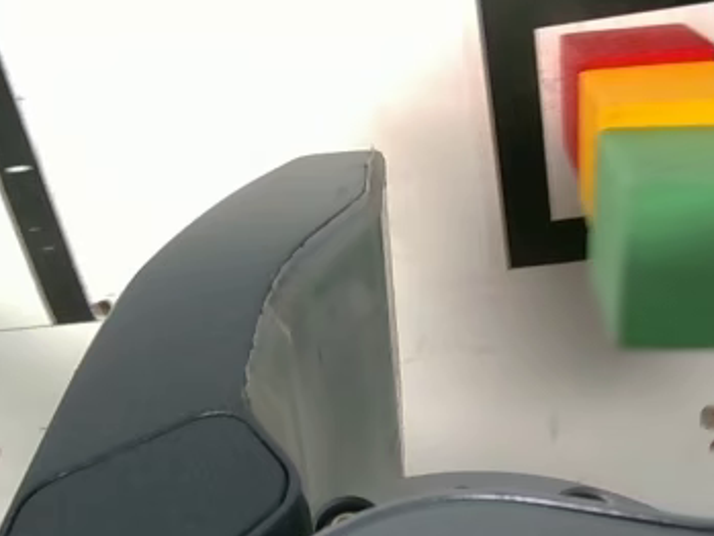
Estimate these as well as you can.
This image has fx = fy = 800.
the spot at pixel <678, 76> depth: 8.3 in
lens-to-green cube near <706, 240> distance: 6.5 in
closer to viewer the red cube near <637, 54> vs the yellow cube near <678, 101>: the yellow cube
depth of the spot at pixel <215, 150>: 11.5 in
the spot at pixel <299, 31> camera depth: 10.6 in
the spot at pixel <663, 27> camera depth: 10.0 in
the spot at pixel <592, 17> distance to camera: 10.1 in
